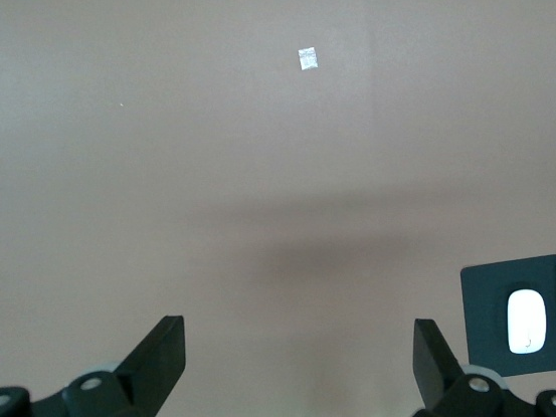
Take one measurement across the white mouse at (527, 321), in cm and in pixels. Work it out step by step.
Real size ~ 5.9 cm
Opposite edges: (508, 321), (545, 321)
Size in the image = 545 - 508 = 37 px
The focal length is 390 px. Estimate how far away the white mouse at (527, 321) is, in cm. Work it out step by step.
Distance from the camera = focal length * real size / size in the image = 390 * 5.9 / 37 = 62.2 cm
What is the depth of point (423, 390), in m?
0.136
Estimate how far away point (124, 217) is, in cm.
62.4
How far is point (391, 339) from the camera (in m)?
0.651
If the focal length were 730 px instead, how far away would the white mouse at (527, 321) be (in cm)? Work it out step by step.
Distance from the camera = focal length * real size / size in the image = 730 * 5.9 / 37 = 116.4 cm
